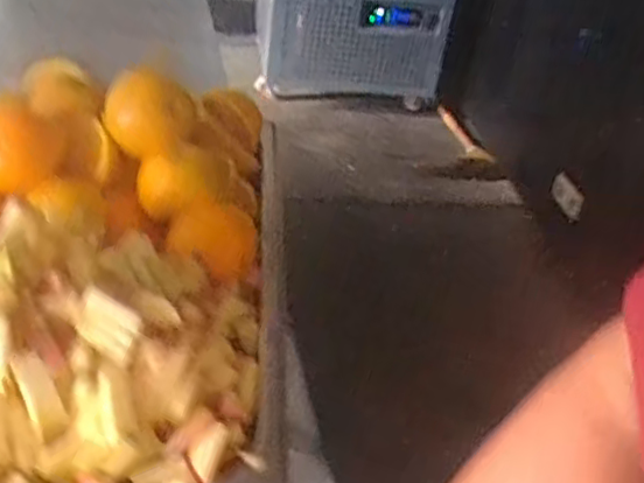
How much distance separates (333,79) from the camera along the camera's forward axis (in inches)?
113.71

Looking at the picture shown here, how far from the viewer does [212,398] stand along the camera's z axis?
45.6cm

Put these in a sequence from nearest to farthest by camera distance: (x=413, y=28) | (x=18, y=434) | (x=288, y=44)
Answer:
(x=18, y=434), (x=413, y=28), (x=288, y=44)

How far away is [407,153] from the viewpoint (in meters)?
2.446

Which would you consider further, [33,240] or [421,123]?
[421,123]

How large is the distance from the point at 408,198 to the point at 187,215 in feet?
5.273

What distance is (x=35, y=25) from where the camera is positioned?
131.8cm

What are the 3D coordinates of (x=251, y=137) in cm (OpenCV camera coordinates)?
(-7.0, -10.3, 75.3)

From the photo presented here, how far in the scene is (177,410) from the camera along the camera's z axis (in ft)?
1.441

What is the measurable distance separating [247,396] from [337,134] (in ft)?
7.549

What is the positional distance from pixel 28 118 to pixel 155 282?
0.201 m

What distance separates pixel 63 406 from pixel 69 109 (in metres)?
0.291

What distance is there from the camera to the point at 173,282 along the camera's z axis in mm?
526

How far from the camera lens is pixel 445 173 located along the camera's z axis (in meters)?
2.301

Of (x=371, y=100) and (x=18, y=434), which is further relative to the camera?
(x=371, y=100)

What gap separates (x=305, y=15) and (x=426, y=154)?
67.7 centimetres

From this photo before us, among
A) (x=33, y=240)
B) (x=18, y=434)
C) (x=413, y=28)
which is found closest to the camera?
(x=18, y=434)

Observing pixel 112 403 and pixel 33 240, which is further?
pixel 33 240

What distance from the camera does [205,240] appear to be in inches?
23.19

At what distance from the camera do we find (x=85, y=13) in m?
1.590

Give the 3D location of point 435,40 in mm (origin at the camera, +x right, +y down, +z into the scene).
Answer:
(356, -631, 2422)

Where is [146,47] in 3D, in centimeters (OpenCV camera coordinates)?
(-35.6, -39.4, 153.9)

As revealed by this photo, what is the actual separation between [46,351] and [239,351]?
0.148 meters
